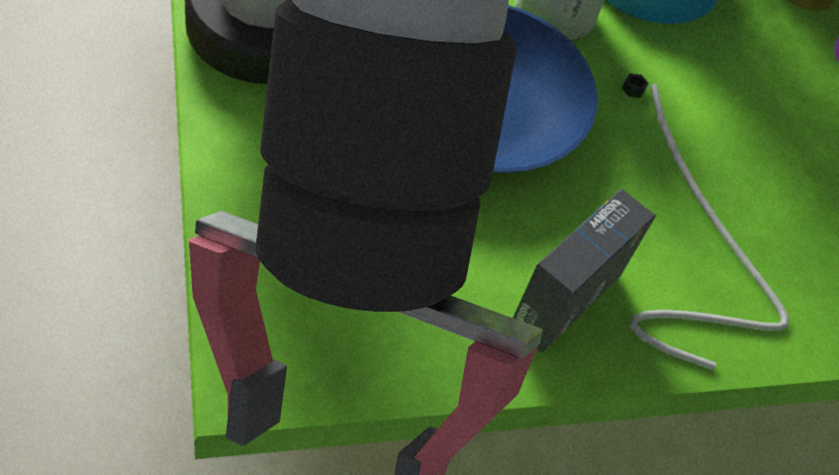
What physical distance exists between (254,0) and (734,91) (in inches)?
14.37

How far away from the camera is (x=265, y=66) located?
2.370ft

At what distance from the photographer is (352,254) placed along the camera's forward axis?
0.32 m

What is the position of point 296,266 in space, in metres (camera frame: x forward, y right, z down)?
(0.327, -0.038, 0.009)

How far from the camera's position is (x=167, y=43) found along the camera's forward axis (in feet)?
5.20

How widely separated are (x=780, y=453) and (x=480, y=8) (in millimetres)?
1195

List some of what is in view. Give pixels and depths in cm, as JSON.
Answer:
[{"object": "nut", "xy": [637, 82], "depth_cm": 79.5}]

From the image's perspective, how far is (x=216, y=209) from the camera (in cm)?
67.8

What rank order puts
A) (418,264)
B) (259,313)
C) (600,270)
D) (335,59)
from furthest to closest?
(600,270) > (259,313) > (418,264) > (335,59)

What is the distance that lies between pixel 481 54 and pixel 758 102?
1.828 feet

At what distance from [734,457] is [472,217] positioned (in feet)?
3.67

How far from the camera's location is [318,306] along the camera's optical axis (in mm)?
651

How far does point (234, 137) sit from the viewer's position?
28.05 inches

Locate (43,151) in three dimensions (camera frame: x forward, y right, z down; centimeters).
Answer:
(144.3, -50.7, -11.5)

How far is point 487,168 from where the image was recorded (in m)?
0.33

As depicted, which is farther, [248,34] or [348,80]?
[248,34]

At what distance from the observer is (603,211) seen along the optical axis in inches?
24.98

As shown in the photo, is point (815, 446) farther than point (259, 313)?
Yes
